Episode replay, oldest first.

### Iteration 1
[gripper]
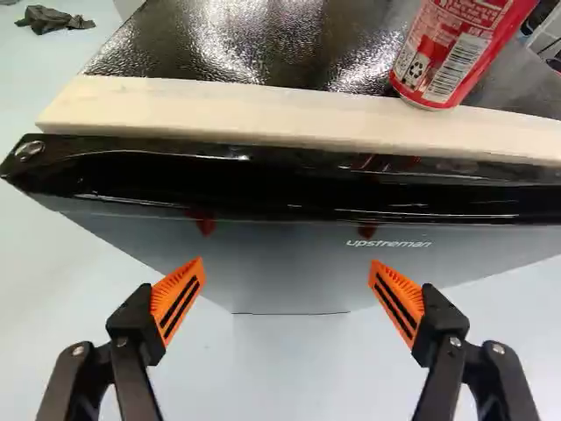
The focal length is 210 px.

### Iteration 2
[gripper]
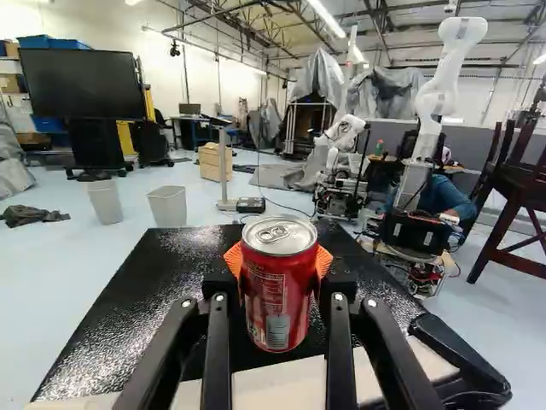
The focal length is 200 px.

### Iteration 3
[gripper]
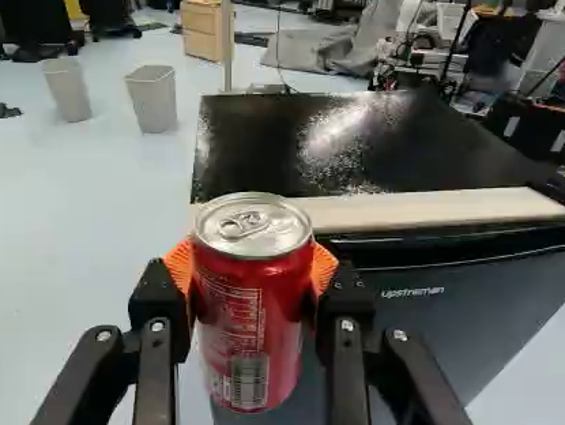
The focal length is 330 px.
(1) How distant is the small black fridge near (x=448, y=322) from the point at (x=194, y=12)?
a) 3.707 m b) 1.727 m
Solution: a
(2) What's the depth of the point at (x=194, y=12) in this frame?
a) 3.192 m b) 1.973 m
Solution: a
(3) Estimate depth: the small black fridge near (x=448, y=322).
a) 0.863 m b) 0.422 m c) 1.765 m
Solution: b
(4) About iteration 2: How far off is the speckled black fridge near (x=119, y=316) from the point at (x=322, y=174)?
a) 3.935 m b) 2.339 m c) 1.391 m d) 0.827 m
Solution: b
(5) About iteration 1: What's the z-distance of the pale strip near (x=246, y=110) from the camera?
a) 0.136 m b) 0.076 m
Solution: a
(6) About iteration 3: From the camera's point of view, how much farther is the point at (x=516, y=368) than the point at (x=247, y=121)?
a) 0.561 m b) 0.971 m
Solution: a
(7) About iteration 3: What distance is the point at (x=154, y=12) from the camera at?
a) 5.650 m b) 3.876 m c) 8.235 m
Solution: a
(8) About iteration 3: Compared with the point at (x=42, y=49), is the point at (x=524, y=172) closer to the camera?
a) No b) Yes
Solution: b
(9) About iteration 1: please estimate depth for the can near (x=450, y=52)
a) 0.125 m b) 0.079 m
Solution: a
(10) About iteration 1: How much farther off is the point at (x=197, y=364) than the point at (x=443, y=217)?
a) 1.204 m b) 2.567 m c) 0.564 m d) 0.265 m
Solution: c
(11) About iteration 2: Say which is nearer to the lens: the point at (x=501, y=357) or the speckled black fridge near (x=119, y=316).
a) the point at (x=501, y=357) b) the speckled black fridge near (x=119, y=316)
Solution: b
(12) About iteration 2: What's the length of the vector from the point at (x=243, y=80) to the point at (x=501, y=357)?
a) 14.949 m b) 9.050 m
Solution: b
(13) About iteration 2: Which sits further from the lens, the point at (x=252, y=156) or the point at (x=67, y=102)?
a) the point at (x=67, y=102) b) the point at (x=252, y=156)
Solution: b
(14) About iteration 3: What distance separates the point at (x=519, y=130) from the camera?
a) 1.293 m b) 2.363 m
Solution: a
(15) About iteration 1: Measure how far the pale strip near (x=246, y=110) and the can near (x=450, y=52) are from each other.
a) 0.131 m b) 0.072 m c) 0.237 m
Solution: a
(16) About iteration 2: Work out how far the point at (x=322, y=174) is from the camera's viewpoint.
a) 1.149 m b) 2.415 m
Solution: b
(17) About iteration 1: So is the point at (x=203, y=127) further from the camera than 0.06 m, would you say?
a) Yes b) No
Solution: a
